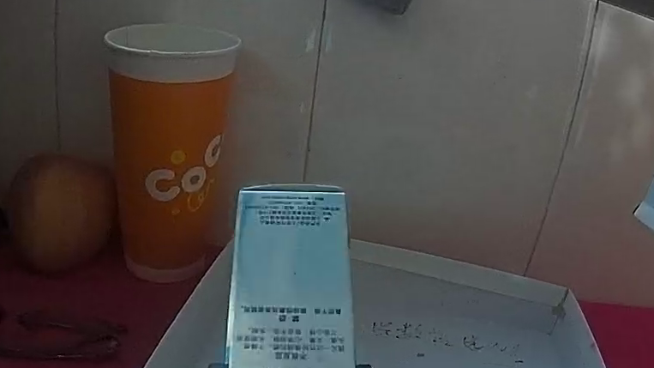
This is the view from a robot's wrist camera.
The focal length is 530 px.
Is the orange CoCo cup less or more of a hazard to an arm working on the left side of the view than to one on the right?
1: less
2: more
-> 2: more
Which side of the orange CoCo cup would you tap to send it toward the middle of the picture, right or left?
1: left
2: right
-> 1: left
